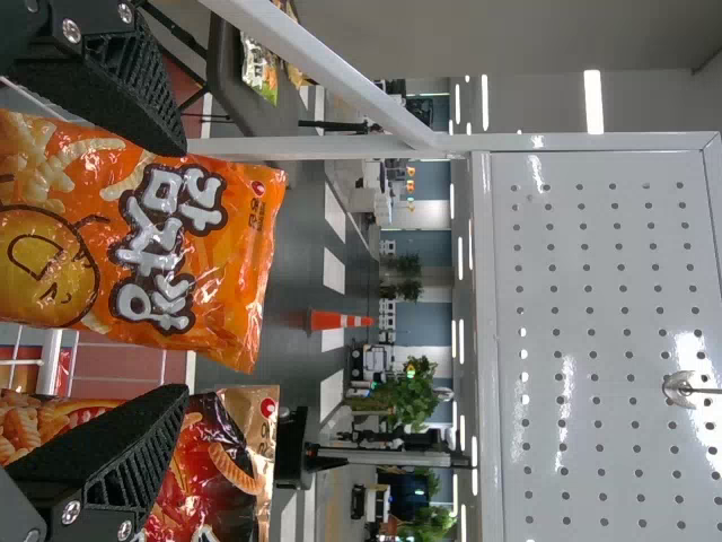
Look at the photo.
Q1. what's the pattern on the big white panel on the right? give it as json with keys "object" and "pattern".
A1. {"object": "white panel", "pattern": "rows of small round holes"}

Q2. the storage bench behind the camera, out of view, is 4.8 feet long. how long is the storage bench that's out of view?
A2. the storage bench is 4.8 feet long.

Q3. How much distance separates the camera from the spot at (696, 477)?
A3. Looks like 10.9 inches.

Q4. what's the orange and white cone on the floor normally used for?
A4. it's normally used to warn people or mark off an area.

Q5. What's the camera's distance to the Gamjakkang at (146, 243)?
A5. 11.1 inches, roughly.

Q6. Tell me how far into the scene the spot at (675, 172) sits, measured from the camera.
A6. Its depth is about 12.1 inches.

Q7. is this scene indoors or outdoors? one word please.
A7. indoors

